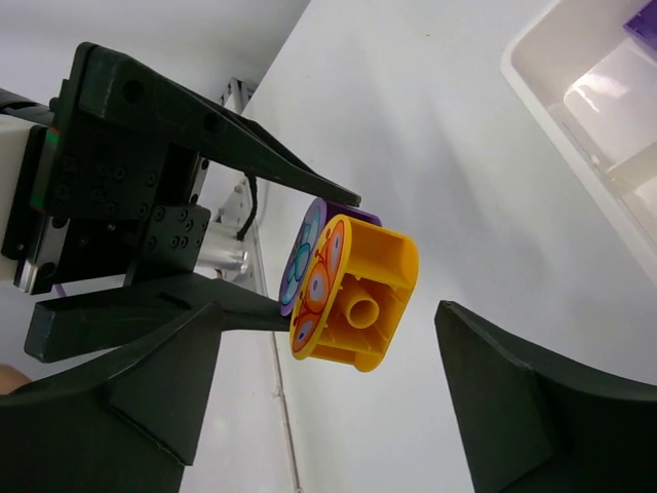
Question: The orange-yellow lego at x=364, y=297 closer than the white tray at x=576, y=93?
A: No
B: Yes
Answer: B

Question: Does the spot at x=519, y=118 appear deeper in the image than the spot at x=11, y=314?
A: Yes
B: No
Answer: B

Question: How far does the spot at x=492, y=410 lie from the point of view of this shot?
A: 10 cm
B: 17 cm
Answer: A

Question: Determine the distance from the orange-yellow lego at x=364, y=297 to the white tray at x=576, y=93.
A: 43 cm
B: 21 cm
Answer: B

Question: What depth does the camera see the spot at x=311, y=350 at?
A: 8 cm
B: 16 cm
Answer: B

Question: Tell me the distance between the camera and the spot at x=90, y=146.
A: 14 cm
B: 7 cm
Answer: A

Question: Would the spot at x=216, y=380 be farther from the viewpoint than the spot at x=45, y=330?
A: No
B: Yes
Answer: B

